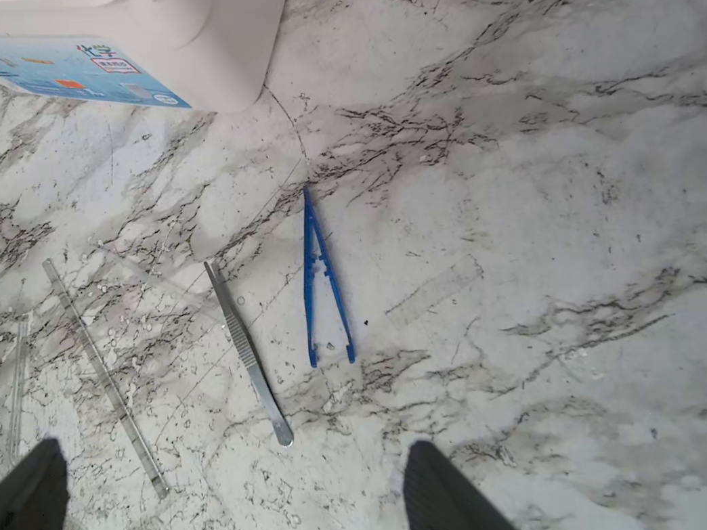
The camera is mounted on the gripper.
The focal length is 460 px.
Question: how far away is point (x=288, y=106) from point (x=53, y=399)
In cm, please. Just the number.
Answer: 27.6

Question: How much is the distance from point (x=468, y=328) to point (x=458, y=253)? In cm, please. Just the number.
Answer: 3.9

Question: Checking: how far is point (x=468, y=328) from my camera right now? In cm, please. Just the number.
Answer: 28.1

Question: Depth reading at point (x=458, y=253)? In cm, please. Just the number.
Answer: 28.7

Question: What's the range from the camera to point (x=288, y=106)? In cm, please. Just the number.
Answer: 31.8

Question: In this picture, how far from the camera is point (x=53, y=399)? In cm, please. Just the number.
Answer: 31.9

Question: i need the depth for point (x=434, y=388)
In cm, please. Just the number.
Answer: 28.0

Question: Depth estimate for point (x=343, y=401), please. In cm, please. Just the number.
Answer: 28.6

